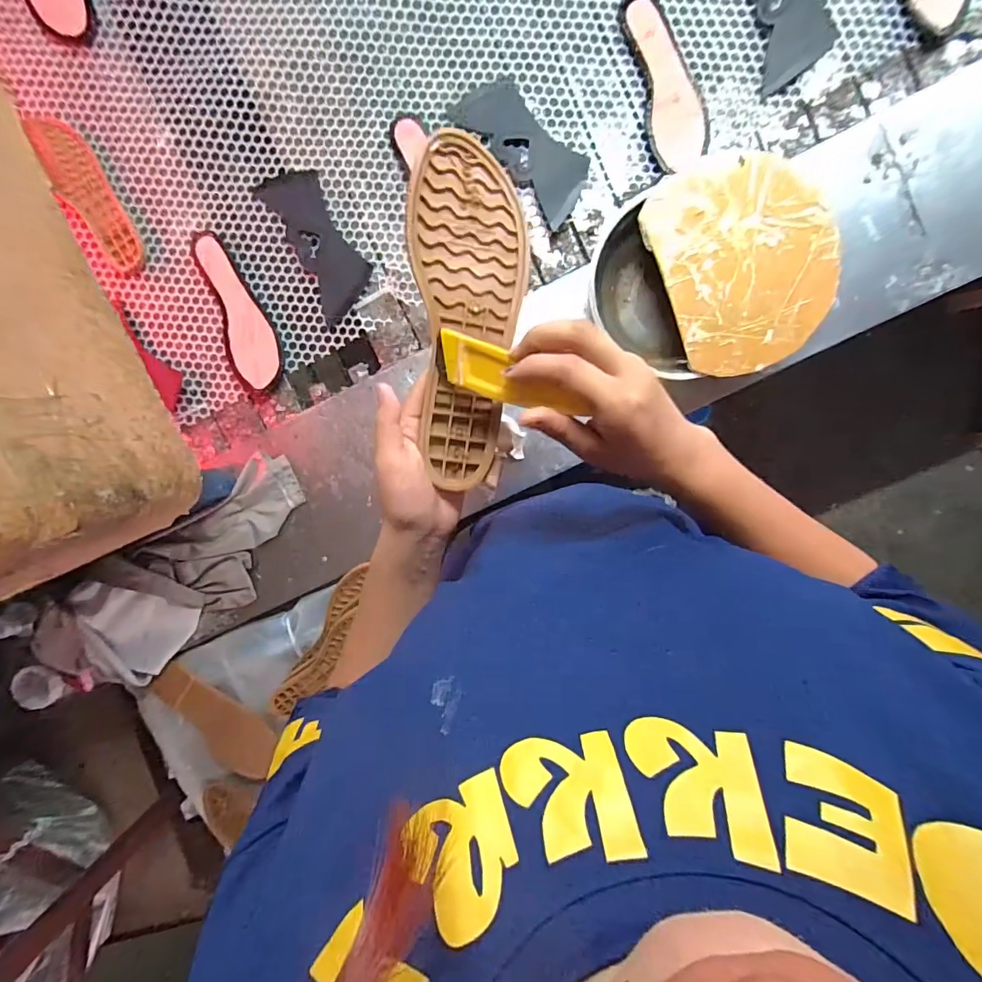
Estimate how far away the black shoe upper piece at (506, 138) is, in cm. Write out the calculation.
Endpoints: (461, 97), (571, 213)
Real size ≈ 21.6 cm
Size in the image = √((571 - 461)² + (213 - 97)²) = 160 px
Focal length ≈ 460 px
Depth = focal length × real size / size in the image = 460 × 21.6 / 160 = 62.1 cm
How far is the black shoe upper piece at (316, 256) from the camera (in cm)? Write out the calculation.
Endpoints: (266, 178), (345, 317)
Real size ≈ 22.7 cm
Size in the image = √((345 - 266)² + (317 - 178)²) = 160 px
Depth = focal length × real size / size in the image = 460 × 22.7 / 160 = 65.3 cm
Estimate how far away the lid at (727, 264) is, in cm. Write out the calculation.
Endpoints: (708, 158), (781, 362)
Real size ≈ 25.2 cm
Size in the image = √((781 - 708)² + (362 - 158)²) = 217 px
Depth = focal length × real size / size in the image = 460 × 25.2 / 217 = 53.4 cm
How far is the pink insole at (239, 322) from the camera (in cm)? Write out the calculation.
Endpoints: (208, 231), (265, 393)
Real size ≈ 25.0 cm
Size in the image = √((265 - 208)² + (393 - 231)²) = 172 px
Depth = focal length × real size / size in the image = 460 × 25.0 / 172 = 66.9 cm
